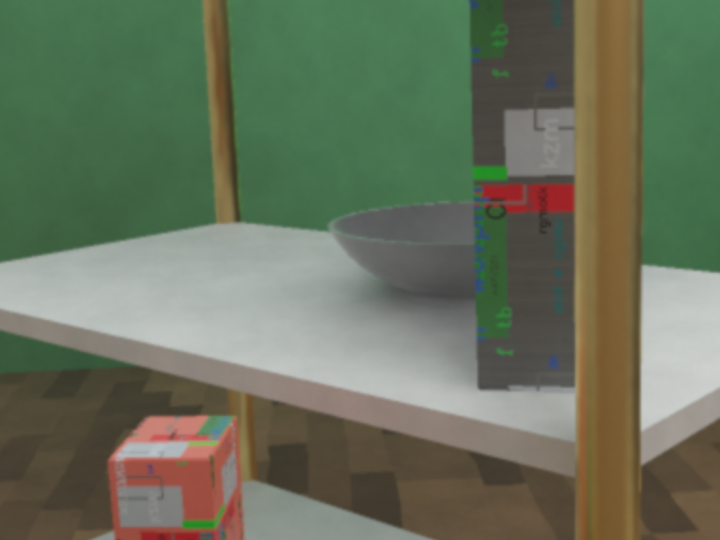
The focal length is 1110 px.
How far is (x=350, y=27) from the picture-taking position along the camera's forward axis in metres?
1.287

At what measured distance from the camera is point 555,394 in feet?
1.381

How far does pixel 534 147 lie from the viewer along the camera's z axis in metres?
0.406

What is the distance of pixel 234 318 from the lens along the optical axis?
0.564m

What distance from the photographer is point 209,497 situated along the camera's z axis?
384 mm

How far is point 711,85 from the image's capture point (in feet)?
4.336

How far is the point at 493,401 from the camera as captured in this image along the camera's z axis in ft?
1.362

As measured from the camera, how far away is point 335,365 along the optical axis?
0.471m

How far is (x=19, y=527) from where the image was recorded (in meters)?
0.890
